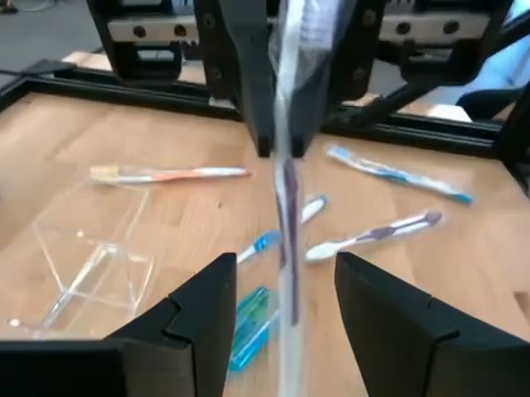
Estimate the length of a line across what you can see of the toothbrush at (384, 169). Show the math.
Physical size ≈ 18.5 cm
Opposite edges: (327, 150), (472, 200)
Size in the image = √((472 − 327)² + (200 − 150)²) = 153 px
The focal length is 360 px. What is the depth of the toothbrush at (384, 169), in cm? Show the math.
Depth = focal length × physical size ÷ size in the image = 360 × 18.5 ÷ 153 = 43.5 cm
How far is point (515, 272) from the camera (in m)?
0.355
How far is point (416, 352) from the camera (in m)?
0.063
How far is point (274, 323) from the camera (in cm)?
28.0
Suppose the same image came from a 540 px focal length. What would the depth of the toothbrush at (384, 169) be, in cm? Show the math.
Depth = focal length × physical size ÷ size in the image = 540 × 18.5 ÷ 153 = 65.3 cm
